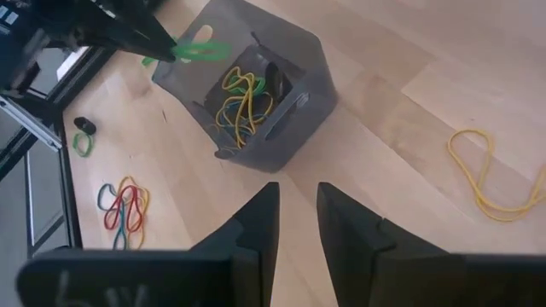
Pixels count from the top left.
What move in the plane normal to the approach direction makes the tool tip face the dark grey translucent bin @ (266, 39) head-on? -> Shift 0.018 m to the left and 0.067 m up.
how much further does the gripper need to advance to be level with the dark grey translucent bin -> 0.306 m in the pointing direction.
